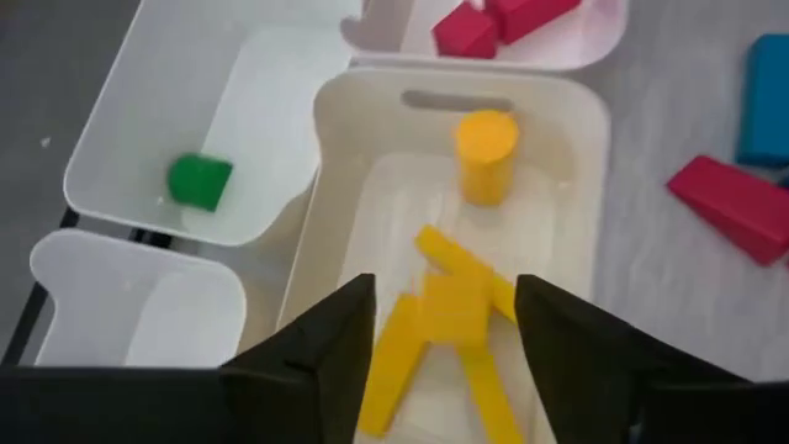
Do you know how wide the yellow cube at 453,315 is (millimetres)? -> 36 mm
Does the blue block at 762,149 or the red rectangular block at 524,20 sit farther from the camera? -> The red rectangular block
